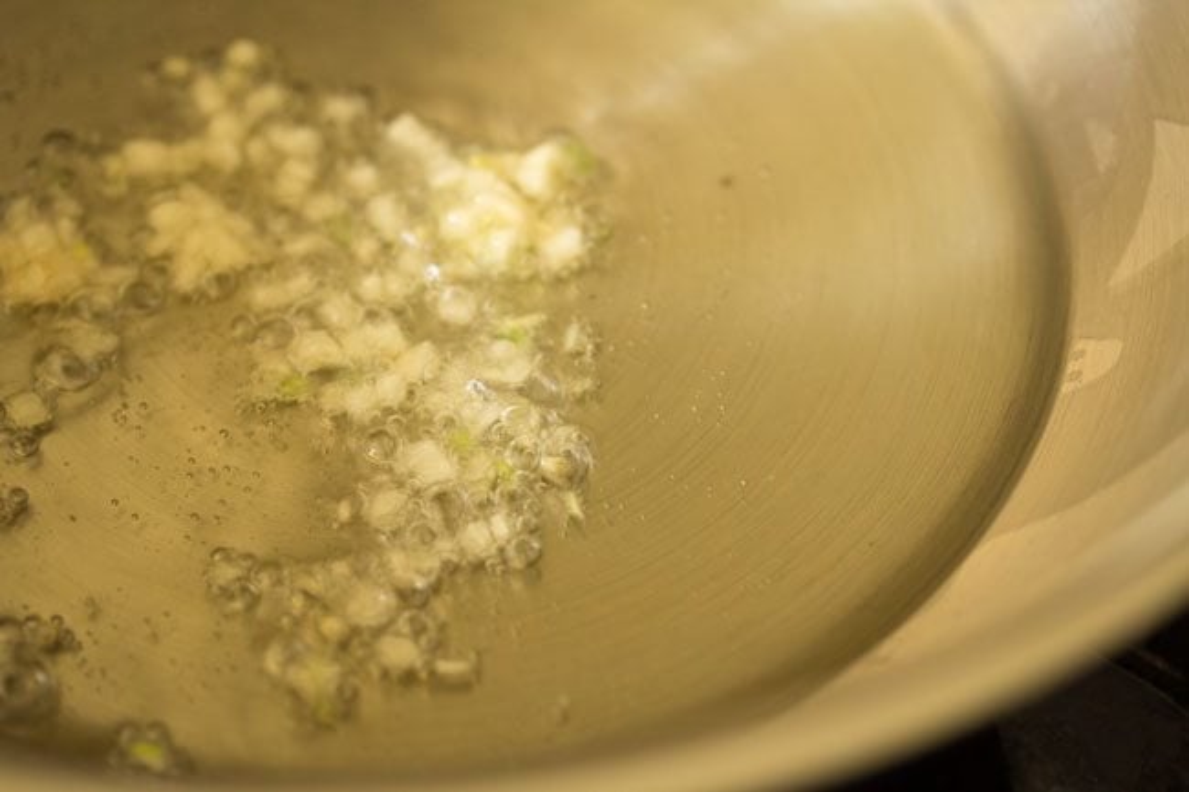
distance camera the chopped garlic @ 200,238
Approximately 0.238 m.

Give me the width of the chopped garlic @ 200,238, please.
I'd estimate 0.015 m.

